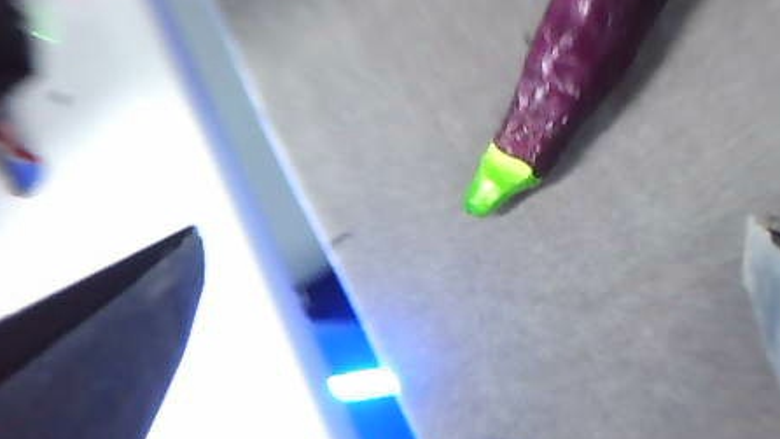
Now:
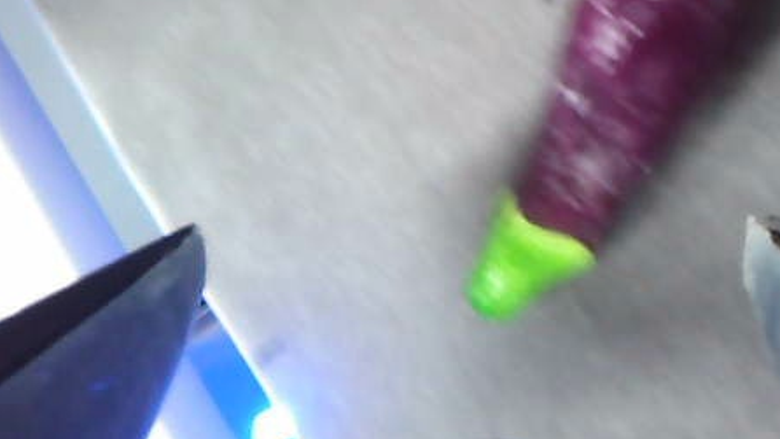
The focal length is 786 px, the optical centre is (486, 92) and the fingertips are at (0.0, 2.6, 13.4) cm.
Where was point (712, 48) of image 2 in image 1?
[609, 62]
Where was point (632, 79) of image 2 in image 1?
[564, 74]
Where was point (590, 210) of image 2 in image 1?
[537, 148]
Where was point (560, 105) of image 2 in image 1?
[525, 87]
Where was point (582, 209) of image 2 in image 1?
[533, 147]
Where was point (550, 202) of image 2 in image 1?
[514, 140]
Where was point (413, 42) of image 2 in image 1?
[448, 60]
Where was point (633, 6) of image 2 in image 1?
[567, 35]
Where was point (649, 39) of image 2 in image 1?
[575, 53]
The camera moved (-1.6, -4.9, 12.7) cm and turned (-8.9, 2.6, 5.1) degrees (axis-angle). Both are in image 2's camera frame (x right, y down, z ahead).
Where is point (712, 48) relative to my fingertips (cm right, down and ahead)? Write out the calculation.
Same point in image 1: (609, 62)
Lens distortion: small
Without the rotation = (609, 62) rotated by (8.9, -2.6, -5.1) degrees = (566, -71)
Parallax in x = 566 - 712 = -146 px
Pixels from centre = 566 - 486 = 80 px
Depth = (focal length * move right - pixels from centre * move ahead) / parallax = (786 * (-1.6) - 80 * 12.7) / (-146) = (-1257.6 - 1016) / (-146) = -2273.6 / (-146) = 15.6 cm
Right of the camera = (x - centre x) * depth / focal length = (712 - 486) * 15.6 / 786 = 4.5 cm
Down from the camera = (y - centre y) * depth / focal length = (48 - 92) * 15.6 / 786 = -0.9 cm
From the fingertips = (right, down, depth) - fingertips = (4.5, -0.9, 15.6) - (0.0, 2.6, 13.4) = (4.5, -3.5, 2.2) cm
If I closed now, would that point be between the fingertips? no
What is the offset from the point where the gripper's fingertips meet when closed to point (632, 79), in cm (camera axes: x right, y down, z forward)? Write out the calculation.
Same point in image 1: (564, 74)
Lens distortion: small
Without the rotation = (564, 74) rotated by (8.9, -2.6, -5.1) degrees = (522, -55)
Parallax in y = -55 - 79 = -134 px
Pixels from centre = -55 - 92 = -147 px
Depth = (focal length * move down - pixels from centre * move ahead) / parallax = (786 * (-4.9) - (-147) * 12.7) / (-134) = (-3851.4 - (-1866.9)) / (-134) = -1984.5 / (-134) = 14.8 cm
Right of the camera = (x - centre x) * depth / focal length = (632 - 486) * 14.8 / 786 = 2.7 cm
Down from the camera = (y - centre y) * depth / focal length = (79 - 92) * 14.8 / 786 = -0.2 cm
From the fingertips = (right, down, depth) - fingertips = (2.7, -0.2, 14.8) - (0.0, 2.6, 13.4) = (2.7, -2.8, 1.4) cm
If I closed now, would that point be between the fingertips? no
